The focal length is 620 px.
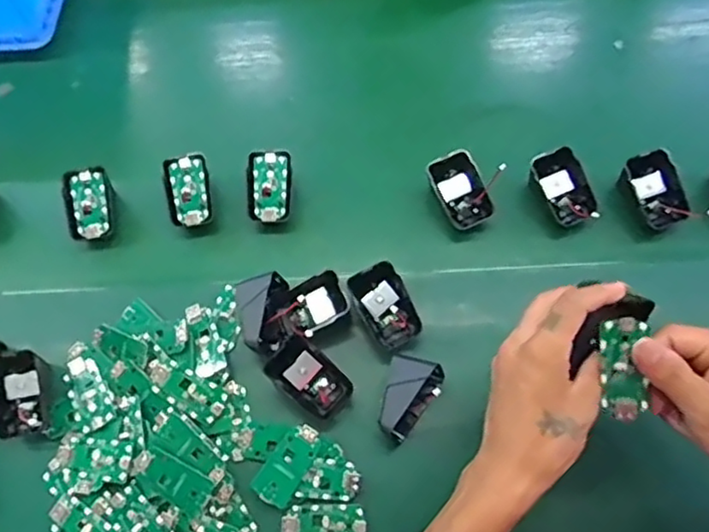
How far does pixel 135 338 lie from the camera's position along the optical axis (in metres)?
0.524

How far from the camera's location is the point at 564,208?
0.570 metres

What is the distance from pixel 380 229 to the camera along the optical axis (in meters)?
0.822

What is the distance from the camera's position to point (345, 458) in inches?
19.61

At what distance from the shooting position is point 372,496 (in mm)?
489

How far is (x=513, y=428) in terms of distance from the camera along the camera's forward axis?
15.12 inches

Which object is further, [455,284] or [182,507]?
[455,284]

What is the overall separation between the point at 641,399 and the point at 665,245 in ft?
0.724

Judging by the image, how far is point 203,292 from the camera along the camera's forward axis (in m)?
0.560

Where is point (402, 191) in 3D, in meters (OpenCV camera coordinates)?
(0.063, -0.099, 0.813)

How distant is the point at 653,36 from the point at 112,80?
2.127ft

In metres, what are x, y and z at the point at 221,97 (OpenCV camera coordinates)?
(-0.158, -0.202, 0.735)

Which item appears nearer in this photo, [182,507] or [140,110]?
[182,507]

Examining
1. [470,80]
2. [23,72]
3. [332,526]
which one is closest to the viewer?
[332,526]

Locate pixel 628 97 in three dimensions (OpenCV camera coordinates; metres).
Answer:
(0.374, -0.231, 0.846)

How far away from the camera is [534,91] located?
84.9cm

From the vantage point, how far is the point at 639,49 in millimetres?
783

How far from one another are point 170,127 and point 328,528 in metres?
0.488

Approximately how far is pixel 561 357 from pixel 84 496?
385 mm

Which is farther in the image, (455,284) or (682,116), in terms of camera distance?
(682,116)

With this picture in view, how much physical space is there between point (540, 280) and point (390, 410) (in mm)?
185

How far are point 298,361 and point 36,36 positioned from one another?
0.482m

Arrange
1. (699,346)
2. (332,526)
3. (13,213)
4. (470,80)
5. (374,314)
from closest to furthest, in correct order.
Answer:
1. (699,346)
2. (332,526)
3. (374,314)
4. (13,213)
5. (470,80)
